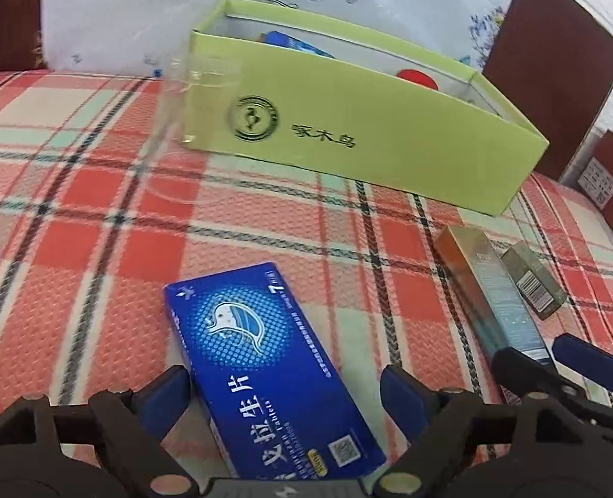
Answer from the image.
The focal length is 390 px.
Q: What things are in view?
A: There is a blue medicine box, a yellow-green open box with a few items inside, two other small boxes, a plaid tablecloth and parts of a black and blue gripper.
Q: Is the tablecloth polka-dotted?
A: No, the tablecloth has a plaid pattern.
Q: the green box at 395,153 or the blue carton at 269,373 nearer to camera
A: The blue carton
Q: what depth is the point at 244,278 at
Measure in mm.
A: About 177 millimeters
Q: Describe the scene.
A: A blue box of tablets lies on a red, white and black plaid cloth, just in front of a black and blue gripper. Behind it is an open yellow-green box with a round black logo and Chinese characters on its side. Two more small boxes lie on the cloth to the right.
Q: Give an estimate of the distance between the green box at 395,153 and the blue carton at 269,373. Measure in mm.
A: About 192 millimeters
